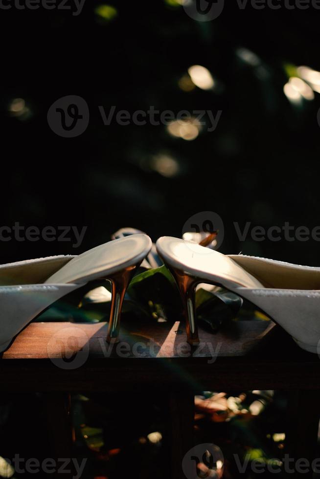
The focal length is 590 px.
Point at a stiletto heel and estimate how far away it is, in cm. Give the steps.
Position in the image: (118, 301)
Endpoints: (109, 342), (126, 268)
Size in pixels = √((126 − 109)² + (342 − 268)²) = 76 px
Actual size ≈ 7.1 cm
Distance from the camera = focal length × actual size ÷ size in pixels = 590 × 7.1 ÷ 76 = 55.1 cm
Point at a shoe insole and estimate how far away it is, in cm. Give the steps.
Position in the image: (204, 263)
Endpoints: (156, 243), (263, 287)
Size in pixels = √((263 − 156)² + (287 − 243)²) = 116 px
Actual size ≈ 10.4 cm
Distance from the camera = focal length × actual size ÷ size in pixels = 590 × 10.4 ÷ 116 = 52.9 cm
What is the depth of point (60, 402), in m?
0.541
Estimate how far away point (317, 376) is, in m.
0.535
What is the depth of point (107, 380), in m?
0.534
